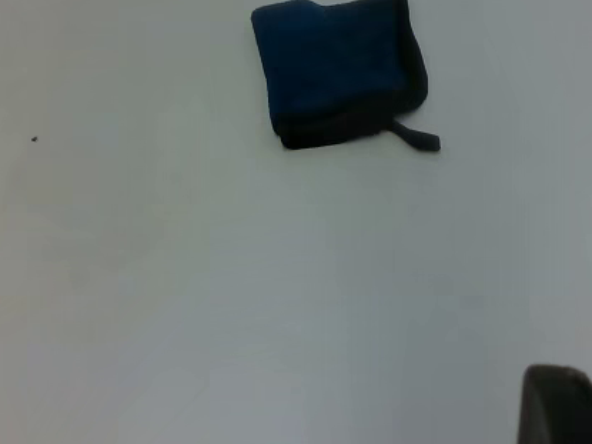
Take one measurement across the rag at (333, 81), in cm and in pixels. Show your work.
True span: about 10.6 cm
Opposite edges: (268, 94), (423, 64)
Apparent span = sqrt((423 - 268)^2 + (94 - 64)^2) = 158 px
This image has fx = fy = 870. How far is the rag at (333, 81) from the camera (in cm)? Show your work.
Depth = focal length * true span / apparent span = 870 * 10.6 / 158 = 58.4 cm
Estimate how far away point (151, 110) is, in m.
0.590
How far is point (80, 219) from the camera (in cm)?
54.9
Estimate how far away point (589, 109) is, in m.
0.569
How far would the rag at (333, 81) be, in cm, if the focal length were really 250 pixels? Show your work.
Depth = focal length * true span / apparent span = 250 * 10.6 / 158 = 16.8 cm
